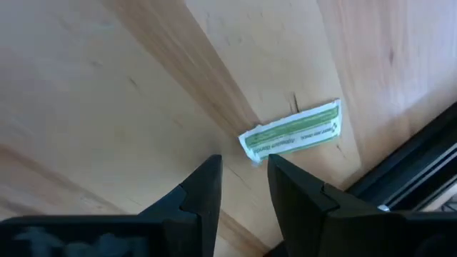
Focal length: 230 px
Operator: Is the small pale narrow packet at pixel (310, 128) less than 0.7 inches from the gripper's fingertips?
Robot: no
